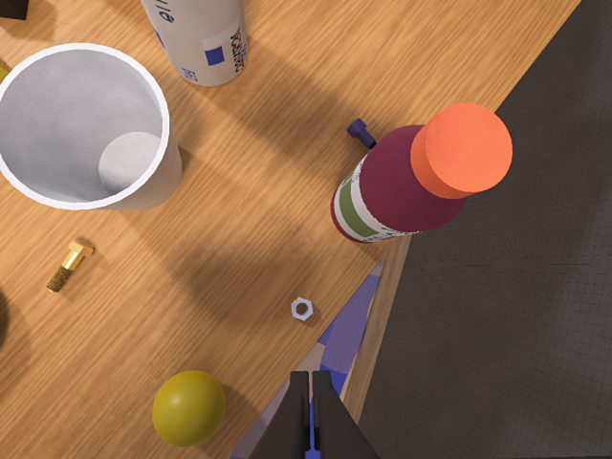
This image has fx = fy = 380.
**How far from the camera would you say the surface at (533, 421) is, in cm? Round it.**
44 cm, roughly.

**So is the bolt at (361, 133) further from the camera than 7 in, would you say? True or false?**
True

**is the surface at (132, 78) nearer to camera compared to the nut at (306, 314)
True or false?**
True

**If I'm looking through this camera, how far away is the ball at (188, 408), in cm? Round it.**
Around 20 cm.

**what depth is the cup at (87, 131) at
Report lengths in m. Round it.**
Close to 0.22 m.

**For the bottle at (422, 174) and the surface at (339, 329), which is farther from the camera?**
The farther one is the surface at (339, 329).

